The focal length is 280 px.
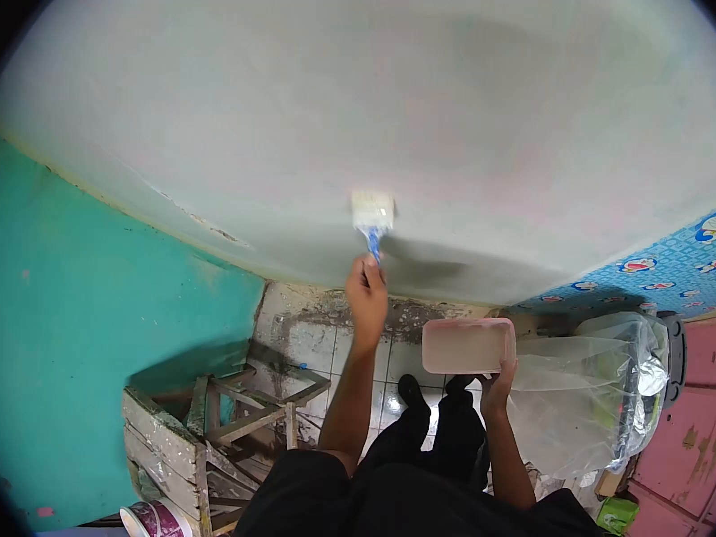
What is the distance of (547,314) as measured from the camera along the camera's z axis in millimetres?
1130

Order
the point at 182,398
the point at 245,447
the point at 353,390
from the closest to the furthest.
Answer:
the point at 353,390 < the point at 182,398 < the point at 245,447

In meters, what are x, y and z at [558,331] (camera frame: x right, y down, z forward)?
(1.003, 0.307, 1.088)

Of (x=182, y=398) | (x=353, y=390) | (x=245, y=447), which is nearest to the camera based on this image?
(x=353, y=390)

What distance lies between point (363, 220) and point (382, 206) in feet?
0.123

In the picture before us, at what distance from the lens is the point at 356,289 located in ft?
1.388

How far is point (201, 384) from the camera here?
0.971m

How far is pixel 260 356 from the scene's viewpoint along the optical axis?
1554mm

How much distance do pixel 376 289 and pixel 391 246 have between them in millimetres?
265

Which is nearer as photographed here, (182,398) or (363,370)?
(363,370)

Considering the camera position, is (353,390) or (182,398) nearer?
(353,390)

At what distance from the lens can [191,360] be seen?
105.7 centimetres

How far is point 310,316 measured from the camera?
1541mm

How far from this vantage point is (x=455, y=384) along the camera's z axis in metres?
1.226

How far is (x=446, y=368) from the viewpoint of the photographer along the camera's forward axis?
0.489 m

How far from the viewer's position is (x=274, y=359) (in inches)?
59.82

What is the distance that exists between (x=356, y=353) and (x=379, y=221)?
0.211 meters

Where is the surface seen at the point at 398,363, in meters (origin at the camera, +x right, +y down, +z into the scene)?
(0.207, 0.499, 1.374)

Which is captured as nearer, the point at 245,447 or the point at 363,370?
the point at 363,370

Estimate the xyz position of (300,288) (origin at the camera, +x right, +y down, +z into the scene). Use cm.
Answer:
(-33.8, 11.4, 158.6)

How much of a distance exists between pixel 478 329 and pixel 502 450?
0.865ft

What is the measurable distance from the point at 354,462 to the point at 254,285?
1274 millimetres

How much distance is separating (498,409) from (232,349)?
4.627ft
